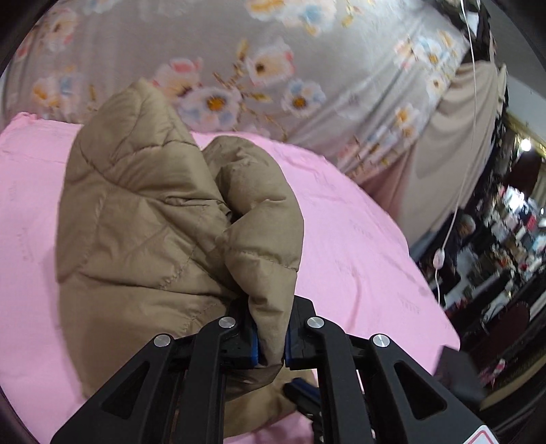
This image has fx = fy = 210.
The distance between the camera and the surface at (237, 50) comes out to 475 mm.
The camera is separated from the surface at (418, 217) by 940 mm.
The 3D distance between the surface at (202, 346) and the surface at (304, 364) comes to 38 mm.
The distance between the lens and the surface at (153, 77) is 457 mm.
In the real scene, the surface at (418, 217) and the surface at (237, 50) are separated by 1119 mm, point to point.
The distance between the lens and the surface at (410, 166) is 808 mm.
